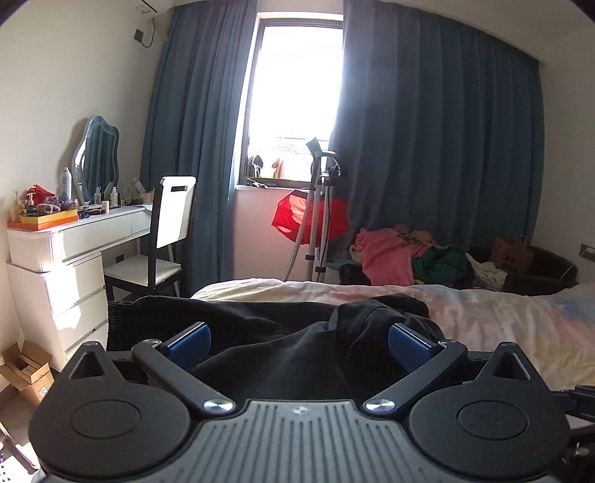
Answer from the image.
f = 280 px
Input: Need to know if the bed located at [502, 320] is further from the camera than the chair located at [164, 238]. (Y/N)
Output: N.
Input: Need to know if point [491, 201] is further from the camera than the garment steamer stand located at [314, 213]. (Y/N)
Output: Y.
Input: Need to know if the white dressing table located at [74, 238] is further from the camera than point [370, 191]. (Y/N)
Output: N.
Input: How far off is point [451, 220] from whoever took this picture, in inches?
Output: 73 in.
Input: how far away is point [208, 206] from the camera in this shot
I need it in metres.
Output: 1.91 m.
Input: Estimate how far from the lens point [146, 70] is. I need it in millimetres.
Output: 1571 mm.
